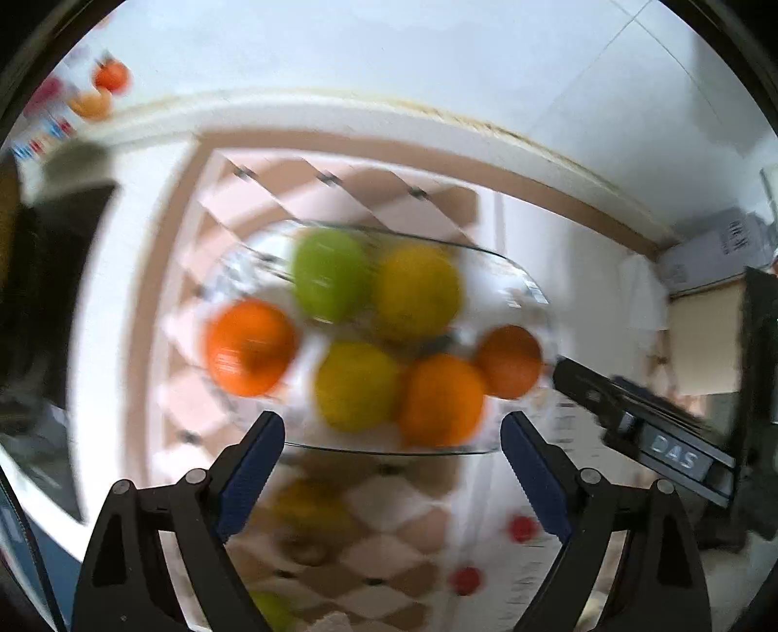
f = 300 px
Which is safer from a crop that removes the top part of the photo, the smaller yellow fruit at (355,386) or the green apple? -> the smaller yellow fruit
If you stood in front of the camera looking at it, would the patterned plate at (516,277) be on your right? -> no
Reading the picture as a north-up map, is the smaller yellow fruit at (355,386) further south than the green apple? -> yes
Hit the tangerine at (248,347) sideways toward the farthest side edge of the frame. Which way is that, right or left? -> right
